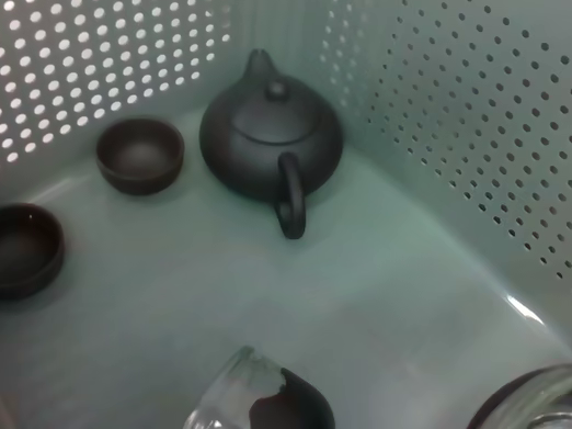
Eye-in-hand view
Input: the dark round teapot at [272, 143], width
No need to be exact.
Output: It measures about 8 cm.
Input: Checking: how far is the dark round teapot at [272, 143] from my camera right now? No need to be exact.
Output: Roughly 35 cm from the viewpoint.
